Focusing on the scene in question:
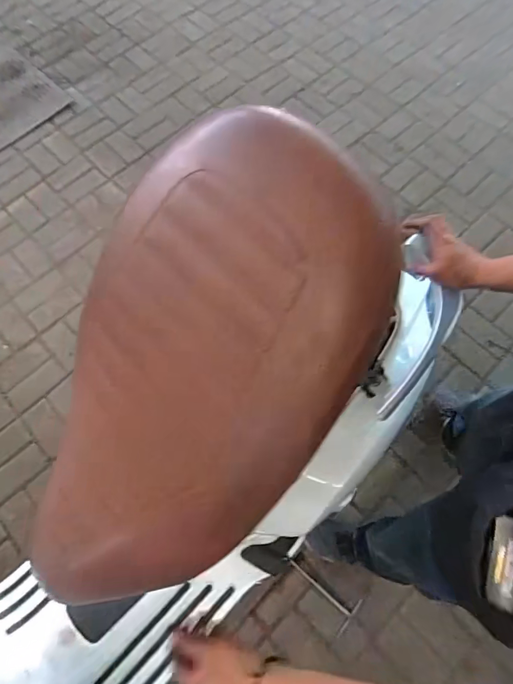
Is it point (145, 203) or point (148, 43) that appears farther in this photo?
point (148, 43)

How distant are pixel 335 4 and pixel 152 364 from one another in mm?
2607

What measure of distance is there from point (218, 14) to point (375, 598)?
279.5cm

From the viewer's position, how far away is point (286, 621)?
118.6 centimetres

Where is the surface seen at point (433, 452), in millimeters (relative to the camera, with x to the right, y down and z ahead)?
(567, 355, 1314)

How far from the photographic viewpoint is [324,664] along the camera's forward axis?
1126mm

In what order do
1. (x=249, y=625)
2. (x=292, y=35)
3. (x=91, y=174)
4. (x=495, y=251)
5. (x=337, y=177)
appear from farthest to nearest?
(x=292, y=35)
(x=91, y=174)
(x=495, y=251)
(x=249, y=625)
(x=337, y=177)

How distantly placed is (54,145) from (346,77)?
4.795 ft

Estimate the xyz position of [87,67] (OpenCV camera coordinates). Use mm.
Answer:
(-909, -1472, 2202)

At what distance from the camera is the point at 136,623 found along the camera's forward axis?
89.4cm

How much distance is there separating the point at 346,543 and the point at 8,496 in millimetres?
1103

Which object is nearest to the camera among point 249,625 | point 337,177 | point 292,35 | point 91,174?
point 337,177

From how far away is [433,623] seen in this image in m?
1.17

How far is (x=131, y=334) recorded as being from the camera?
43.8cm

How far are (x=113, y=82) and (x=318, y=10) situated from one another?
1164 mm

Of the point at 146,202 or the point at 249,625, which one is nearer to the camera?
the point at 146,202

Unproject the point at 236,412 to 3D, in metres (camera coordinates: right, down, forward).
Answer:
(-0.019, 0.065, 0.375)

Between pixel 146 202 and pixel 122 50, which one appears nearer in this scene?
pixel 146 202

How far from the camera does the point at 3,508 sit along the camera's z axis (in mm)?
1351

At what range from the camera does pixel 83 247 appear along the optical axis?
1.76m

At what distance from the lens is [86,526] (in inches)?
18.56

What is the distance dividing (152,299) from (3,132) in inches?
91.83

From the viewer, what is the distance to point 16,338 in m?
1.60
